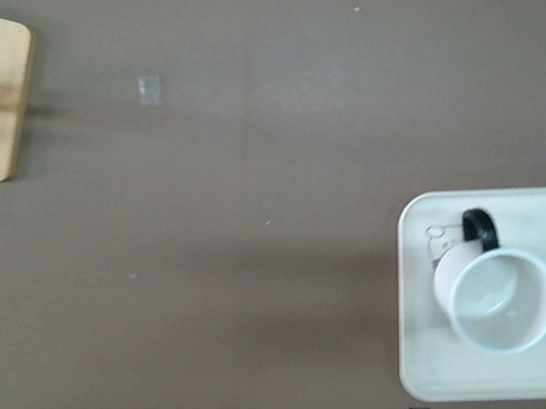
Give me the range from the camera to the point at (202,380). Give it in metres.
0.533 m.

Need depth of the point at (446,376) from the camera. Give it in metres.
0.513 m.

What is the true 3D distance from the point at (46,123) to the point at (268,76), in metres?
0.228 m.

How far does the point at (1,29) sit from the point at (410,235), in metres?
0.447 m.

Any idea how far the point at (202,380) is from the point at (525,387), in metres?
0.339 m.

